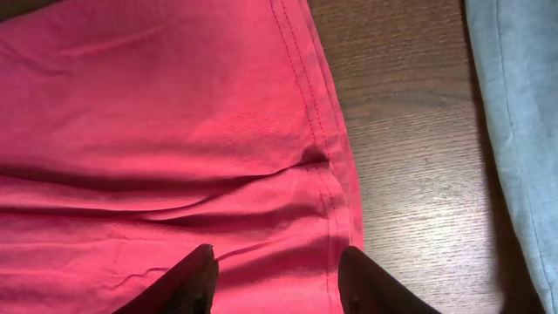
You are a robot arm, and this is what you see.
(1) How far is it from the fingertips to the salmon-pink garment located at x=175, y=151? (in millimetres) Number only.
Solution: 121
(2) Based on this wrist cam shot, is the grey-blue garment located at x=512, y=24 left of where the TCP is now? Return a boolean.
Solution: False
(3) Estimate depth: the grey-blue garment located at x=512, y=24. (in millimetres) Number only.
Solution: 147
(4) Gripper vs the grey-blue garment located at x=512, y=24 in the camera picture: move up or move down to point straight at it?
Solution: up
